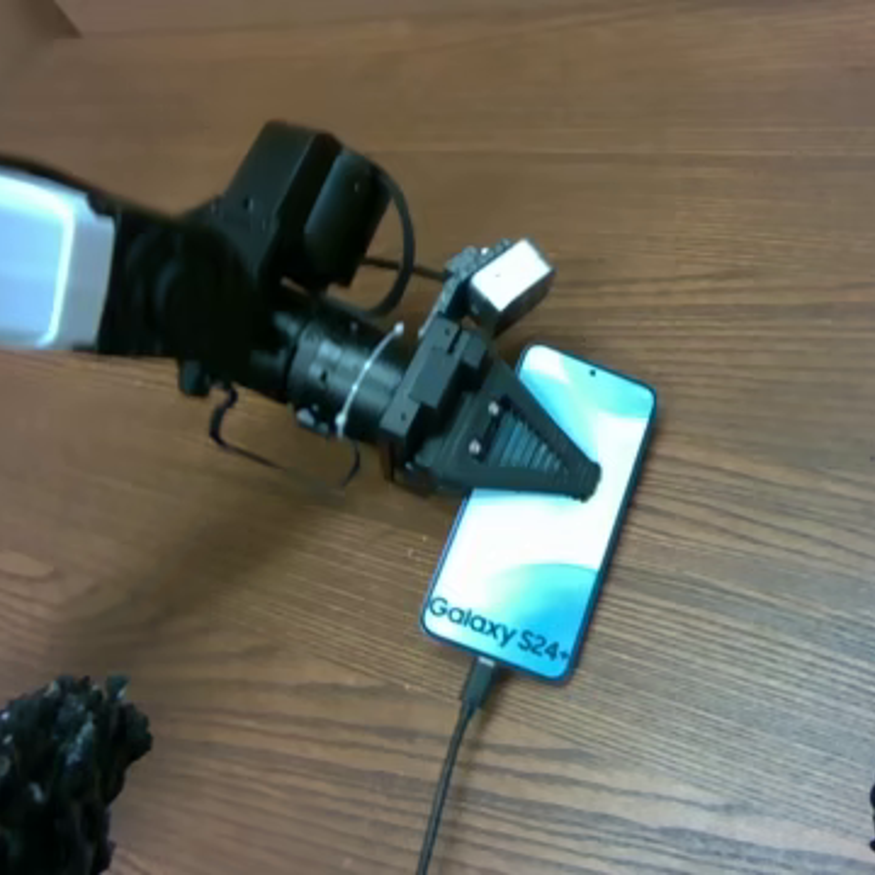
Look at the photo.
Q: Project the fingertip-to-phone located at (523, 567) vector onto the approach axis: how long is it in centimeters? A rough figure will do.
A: That'd be 25 centimetres.
